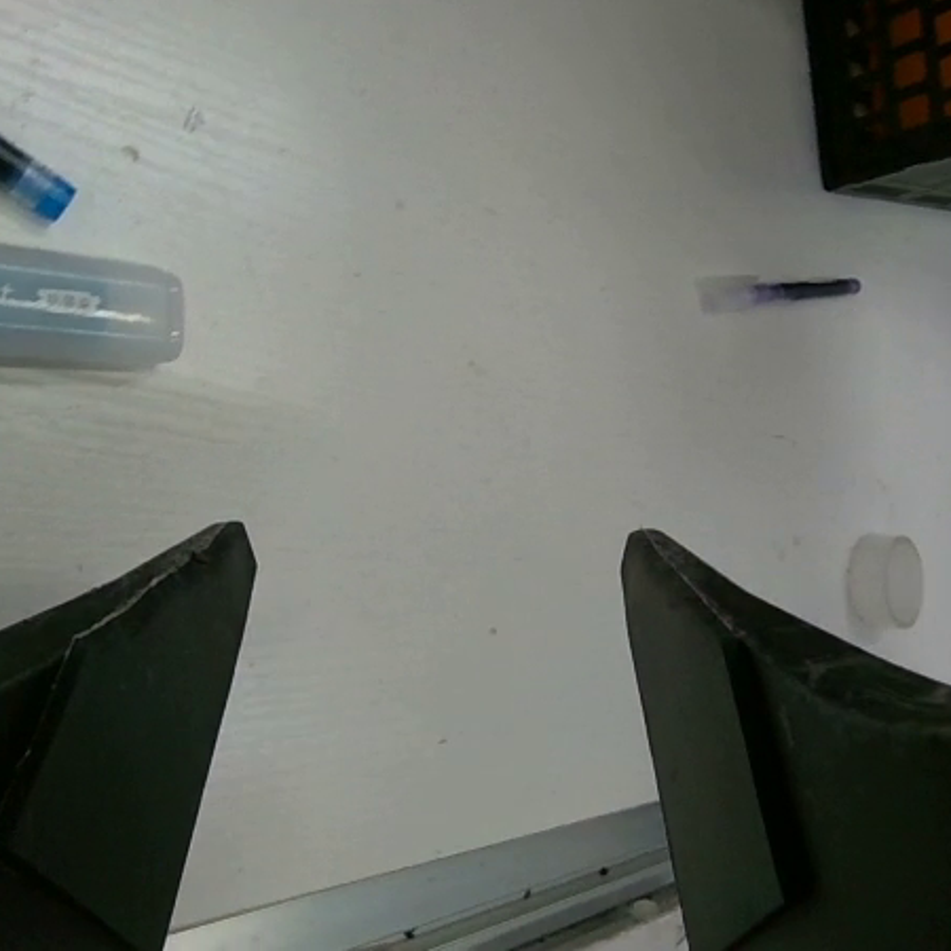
<question>Would a gripper entering from the right border of the photo reach the blue pen @ <5, 172> sooner than one entering from the left border?</question>
<answer>No.</answer>
<question>Would shifting the gripper to the left, as the camera sees it, shrink its sideways misalignment with the blue pen @ <5, 172>?</question>
<answer>Yes.</answer>
